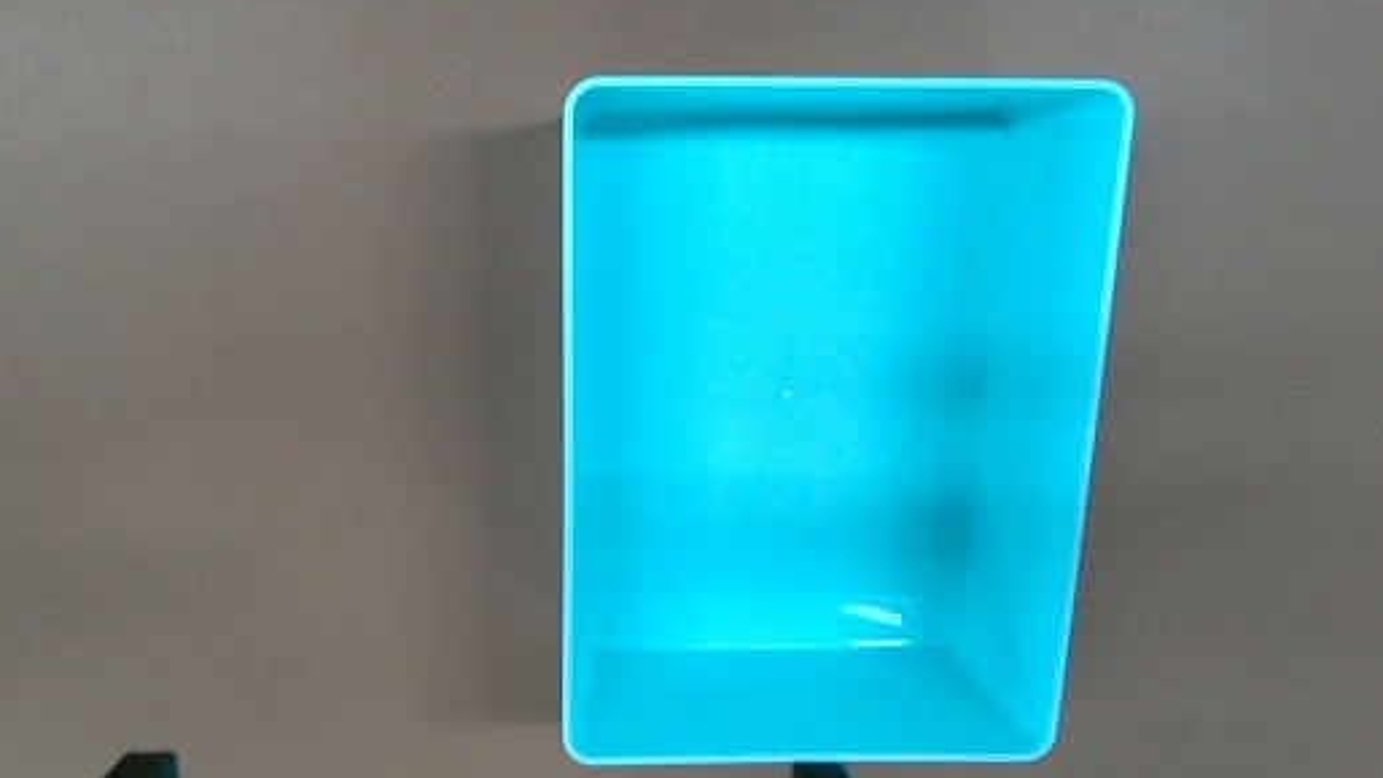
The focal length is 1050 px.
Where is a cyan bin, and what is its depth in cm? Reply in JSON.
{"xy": [843, 701], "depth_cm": 49.8}
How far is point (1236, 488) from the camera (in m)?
0.521
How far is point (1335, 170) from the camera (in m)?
0.485
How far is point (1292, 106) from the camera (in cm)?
47.9
